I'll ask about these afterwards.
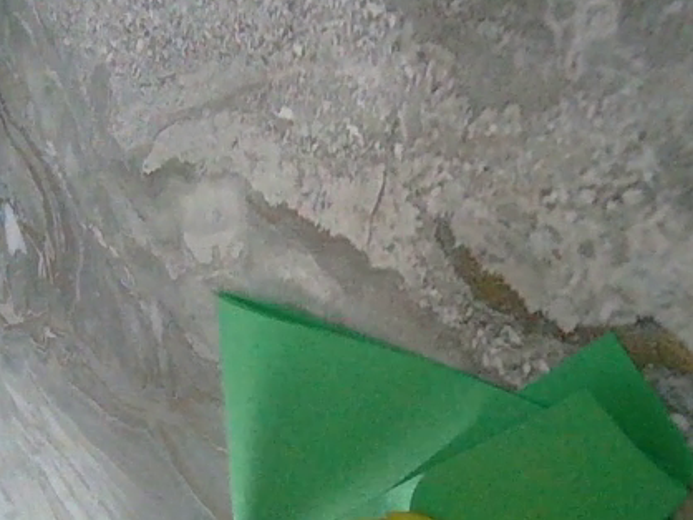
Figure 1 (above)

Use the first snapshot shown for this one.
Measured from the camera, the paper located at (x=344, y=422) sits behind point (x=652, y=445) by 3.5 centimetres.
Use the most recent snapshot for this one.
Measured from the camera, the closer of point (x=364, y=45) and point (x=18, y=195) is point (x=364, y=45).
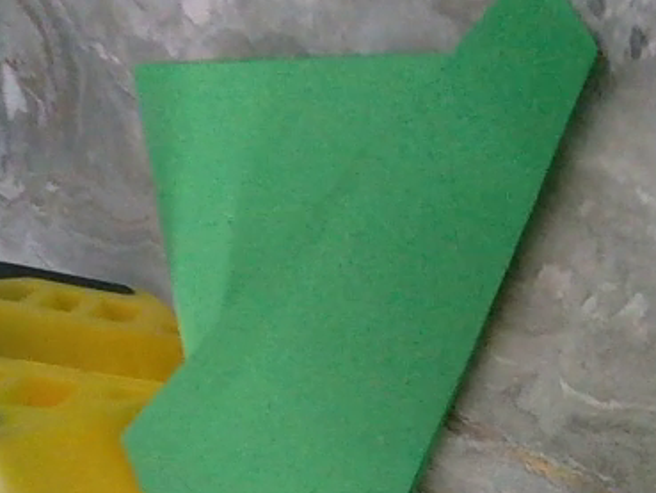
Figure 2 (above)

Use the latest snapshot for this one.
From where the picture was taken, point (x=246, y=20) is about 13.4 centimetres away.
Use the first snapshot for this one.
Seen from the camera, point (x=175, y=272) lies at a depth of 13.4 centimetres.
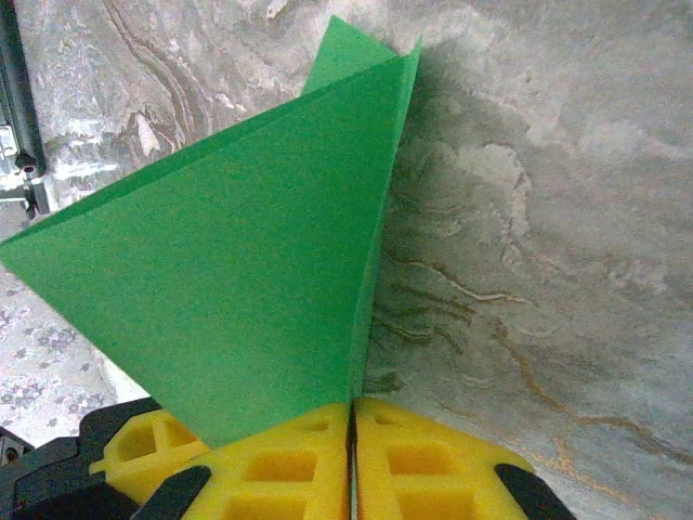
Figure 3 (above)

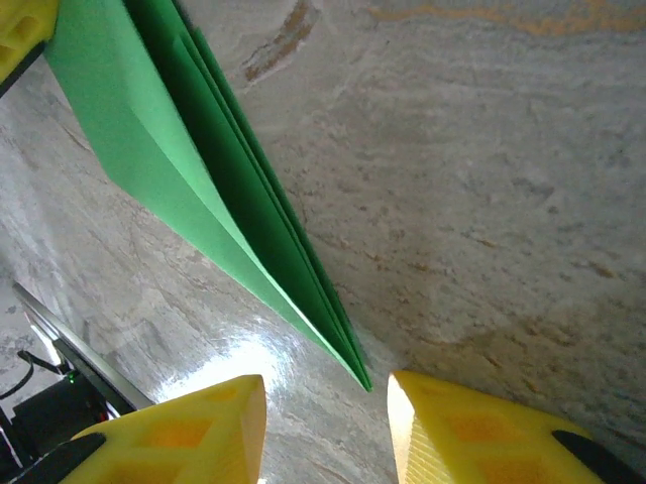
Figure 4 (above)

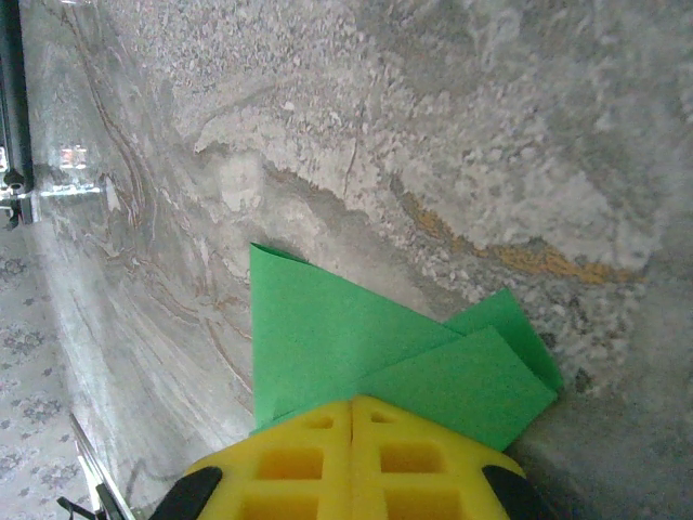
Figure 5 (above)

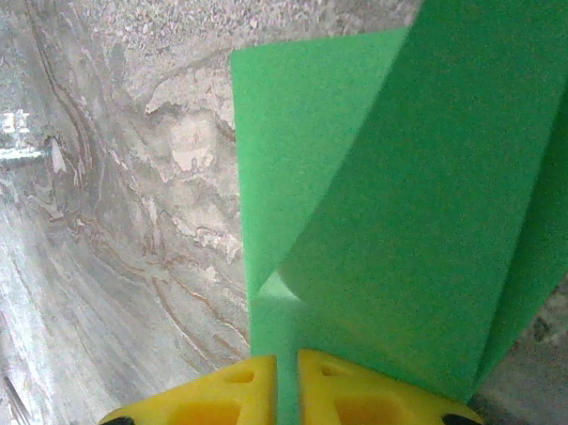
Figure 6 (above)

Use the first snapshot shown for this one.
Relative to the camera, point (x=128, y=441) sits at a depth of 17.3 centimetres.
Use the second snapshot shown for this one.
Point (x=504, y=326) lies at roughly 9.7 centimetres from the camera.
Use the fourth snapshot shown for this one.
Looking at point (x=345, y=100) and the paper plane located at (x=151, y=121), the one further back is the paper plane located at (x=151, y=121).
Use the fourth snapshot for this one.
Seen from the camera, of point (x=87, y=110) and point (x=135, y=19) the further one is point (x=87, y=110).
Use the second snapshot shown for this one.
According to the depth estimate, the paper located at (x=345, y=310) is 11.1 centimetres from the camera.
